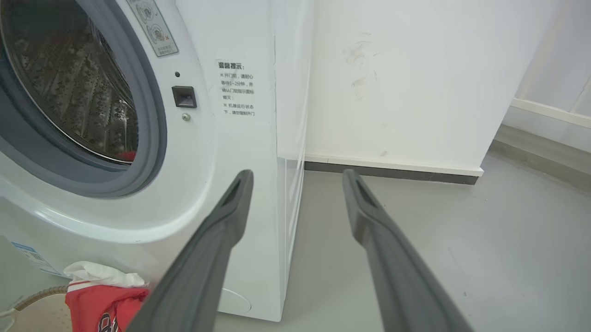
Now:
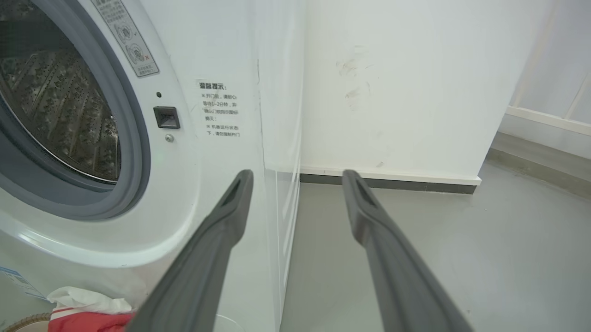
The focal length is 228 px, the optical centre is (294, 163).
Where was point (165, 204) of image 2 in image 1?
[179, 182]
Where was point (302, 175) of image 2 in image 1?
[306, 163]
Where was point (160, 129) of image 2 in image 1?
[178, 108]
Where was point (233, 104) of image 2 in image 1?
[250, 83]
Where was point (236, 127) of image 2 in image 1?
[252, 106]
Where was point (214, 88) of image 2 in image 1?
[233, 67]
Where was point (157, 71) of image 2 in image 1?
[176, 51]
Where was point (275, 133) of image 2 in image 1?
[286, 115]
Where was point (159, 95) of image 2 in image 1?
[177, 74]
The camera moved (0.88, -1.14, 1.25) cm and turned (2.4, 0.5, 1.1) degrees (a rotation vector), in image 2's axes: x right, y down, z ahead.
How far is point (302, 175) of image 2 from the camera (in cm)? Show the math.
Match in image 1: (306, 163)
Lens distortion: small
Corrected for the turn = (306, 163) rotated by (-2.4, -0.5, -1.1) degrees = (304, 172)
Parallax in y = 172 - 175 = -3 px, too small to triangulate
Estimated depth: about 93.7 cm
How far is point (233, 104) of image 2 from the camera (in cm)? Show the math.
Match in image 1: (250, 83)
Lens distortion: small
Corrected for the turn = (250, 83) rotated by (-2.4, -0.5, -1.1) degrees = (247, 94)
Parallax in x = 247 - 233 = 14 px
Pixels from centre = 247 - 294 = -47 px
Depth = (focal length * move right - pixels from centre * move ahead) / parallax = (228 * 0.88 - (-47) * 1.25) / 14 = (200.64 - (-58.75)) / 14 = 259.39 / 14 = 18.5 cm
